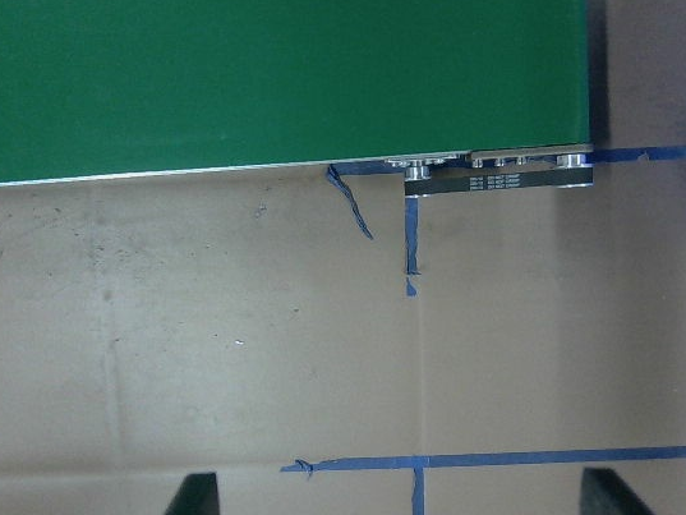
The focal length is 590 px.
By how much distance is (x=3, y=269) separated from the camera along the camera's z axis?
1.565 ft

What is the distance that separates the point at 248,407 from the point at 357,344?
103 millimetres

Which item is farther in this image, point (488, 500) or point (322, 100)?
point (488, 500)

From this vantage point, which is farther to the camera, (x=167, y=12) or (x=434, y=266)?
(x=434, y=266)

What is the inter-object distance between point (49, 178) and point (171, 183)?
0.301ft

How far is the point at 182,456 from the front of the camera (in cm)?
48.8

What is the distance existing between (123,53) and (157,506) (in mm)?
356

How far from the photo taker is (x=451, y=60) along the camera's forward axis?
382 mm

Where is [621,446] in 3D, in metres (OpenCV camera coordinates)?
(0.225, 0.153, 0.474)

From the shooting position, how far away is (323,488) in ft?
1.60

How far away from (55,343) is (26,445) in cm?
9.2

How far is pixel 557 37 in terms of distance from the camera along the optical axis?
1.242 ft

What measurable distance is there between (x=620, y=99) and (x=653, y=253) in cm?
12.1

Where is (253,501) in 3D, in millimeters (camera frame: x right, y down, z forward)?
(-74, 202, 490)

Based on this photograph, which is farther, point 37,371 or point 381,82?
point 37,371

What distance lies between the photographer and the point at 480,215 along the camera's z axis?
0.46m

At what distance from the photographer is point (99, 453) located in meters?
0.49

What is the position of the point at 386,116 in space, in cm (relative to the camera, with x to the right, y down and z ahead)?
(2.8, -9.1, 38.6)

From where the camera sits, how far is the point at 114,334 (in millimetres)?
480

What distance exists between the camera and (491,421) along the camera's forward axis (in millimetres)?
476

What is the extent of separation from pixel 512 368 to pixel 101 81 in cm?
36.5
